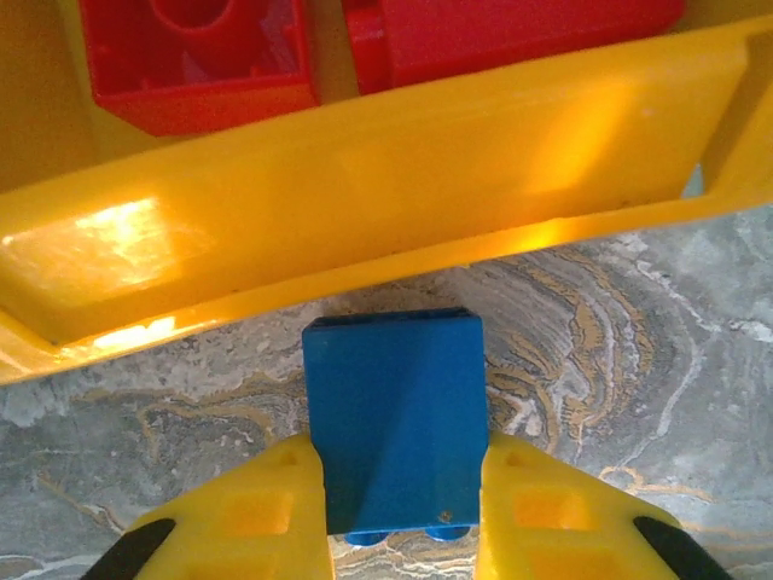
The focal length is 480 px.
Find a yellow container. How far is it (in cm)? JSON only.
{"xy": [138, 242], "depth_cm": 5.3}
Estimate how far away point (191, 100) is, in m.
0.075
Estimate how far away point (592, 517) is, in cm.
6.2
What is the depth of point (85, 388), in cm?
9.9
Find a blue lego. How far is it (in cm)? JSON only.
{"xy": [395, 380], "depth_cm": 8.2}
